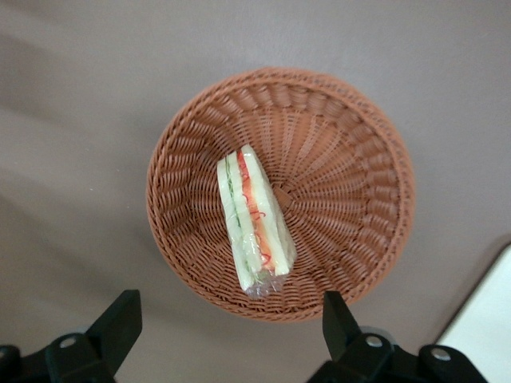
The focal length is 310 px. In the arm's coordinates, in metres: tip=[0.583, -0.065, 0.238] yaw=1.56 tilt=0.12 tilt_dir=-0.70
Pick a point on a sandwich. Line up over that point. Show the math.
Sandwich: pixel (254, 219)
Where the gripper would land: (256, 208)
Offset right in the image ≈ -0.002 m
Offset up in the image ≈ -0.009 m
Image right, in the arm's axes = (cos(yaw), sin(yaw)) = (cos(1.56), sin(1.56)) = (0.011, 1.000)
Image up, in the arm's axes = (-sin(yaw), cos(yaw)) = (-1.000, 0.011)
Move = offset right × image right + offset up × image up = -0.002 × (0.011, 1.000) + (-0.009) × (-1.000, 0.011) = (0.009, -0.002) m
Target = tip + move = (0.583, -0.065) + (0.009, -0.002) = (0.592, -0.067) m
Distance to move = √(0.009² + (-0.002)²) = 0.009 m
Lined up already (within 0.02 m)? 0.009 < 0.02, so yes
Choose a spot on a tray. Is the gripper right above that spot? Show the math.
Tray: pixel (489, 320)
Where the gripper would land: (256, 208)
Offset right in the image ≈ 0.307 m
Offset up in the image ≈ -0.181 m
Image right, in the arm's axes = (cos(yaw), sin(yaw)) = (cos(1.56), sin(1.56)) = (0.011, 1.000)
Image up, in the arm's axes = (-sin(yaw), cos(yaw)) = (-1.000, 0.011)
Move = offset right × image right + offset up × image up = 0.307 × (0.011, 1.000) + (-0.181) × (-1.000, 0.011) = (0.184, 0.305) m
Target = tip + move = (0.583, -0.065) + (0.184, 0.305) = (0.767, 0.240) m
Distance to move = √(0.184² + 0.305²) = 0.356 m
Lined up (within 0.02 m)? 0.356 ≥ 0.02, so no
